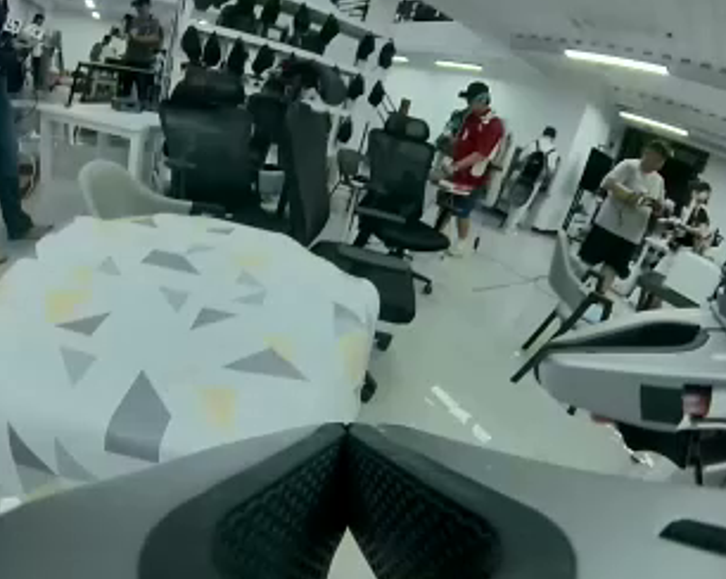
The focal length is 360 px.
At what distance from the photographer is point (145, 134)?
154.0 cm

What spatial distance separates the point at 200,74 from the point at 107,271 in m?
1.503

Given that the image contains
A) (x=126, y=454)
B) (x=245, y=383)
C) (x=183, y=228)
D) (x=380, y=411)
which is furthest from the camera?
(x=380, y=411)

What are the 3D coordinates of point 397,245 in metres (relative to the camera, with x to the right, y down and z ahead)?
(0.206, -0.260, 2.112)

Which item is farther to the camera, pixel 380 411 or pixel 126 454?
pixel 380 411

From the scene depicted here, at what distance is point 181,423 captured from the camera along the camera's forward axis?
0.351 metres

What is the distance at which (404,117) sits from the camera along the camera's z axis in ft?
7.679

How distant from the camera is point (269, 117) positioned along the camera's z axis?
248.4 centimetres

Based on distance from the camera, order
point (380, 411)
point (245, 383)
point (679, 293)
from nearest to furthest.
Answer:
1. point (245, 383)
2. point (380, 411)
3. point (679, 293)

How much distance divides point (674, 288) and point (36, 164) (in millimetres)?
4991

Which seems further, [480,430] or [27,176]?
[27,176]

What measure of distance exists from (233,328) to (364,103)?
3.452 m

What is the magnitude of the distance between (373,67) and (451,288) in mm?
2323

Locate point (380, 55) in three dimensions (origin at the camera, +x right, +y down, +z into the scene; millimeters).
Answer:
(186, -2291, 3077)

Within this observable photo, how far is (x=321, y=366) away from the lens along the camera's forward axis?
488 millimetres

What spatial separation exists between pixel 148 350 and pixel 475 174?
3058mm

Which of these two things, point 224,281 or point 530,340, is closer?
point 224,281

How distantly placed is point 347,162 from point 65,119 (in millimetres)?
2410

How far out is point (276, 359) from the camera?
1.566 ft

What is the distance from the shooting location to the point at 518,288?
10.773ft

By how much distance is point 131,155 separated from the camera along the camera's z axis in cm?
153.6

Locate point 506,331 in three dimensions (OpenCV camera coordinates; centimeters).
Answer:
(102.3, 30.9, 247.8)

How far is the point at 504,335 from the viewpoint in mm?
2395
